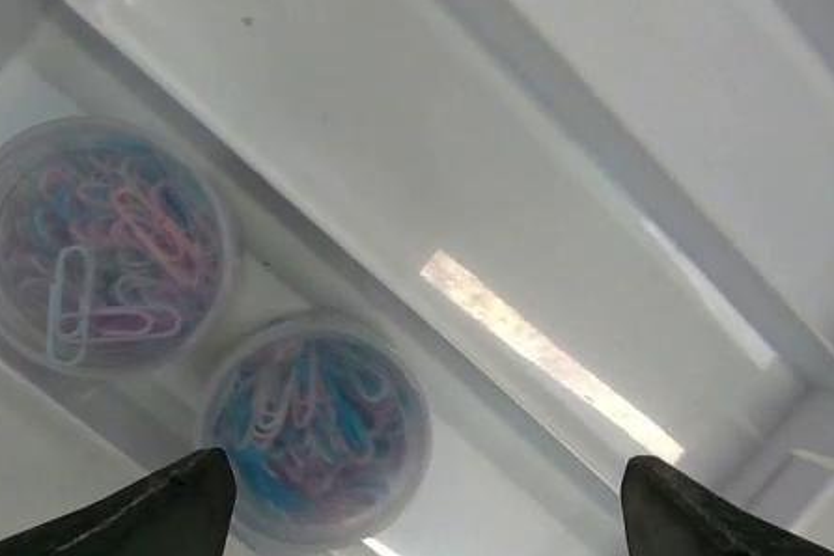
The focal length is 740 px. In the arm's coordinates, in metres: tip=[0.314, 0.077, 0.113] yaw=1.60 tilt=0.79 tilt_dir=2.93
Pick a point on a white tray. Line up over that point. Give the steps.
White tray: pixel (428, 139)
Spot straight below the gripper: (389, 429)
Error right in the picture ≈ 0.018 m
Error up in the picture ≈ 0.083 m
Picture right, in the arm's axes = (cos(yaw), sin(yaw)) = (cos(1.60), sin(1.60)) = (-0.029, 1.000)
Picture up, in the arm's axes = (-sin(yaw), cos(yaw)) = (-1.000, -0.029)
Move = error right * picture right + error up * picture up = 0.018 * (-0.029, 1.000) + 0.083 * (-1.000, -0.029) = (-0.084, 0.016) m
New position = tip + move = (0.314, 0.077) + (-0.084, 0.016) = (0.230, 0.093) m
Distance to move = sqrt((-0.084)^2 + 0.016^2) = 0.086 m
Lined up before the move (within 0.02 m)? 0.086 >= 0.02, so no
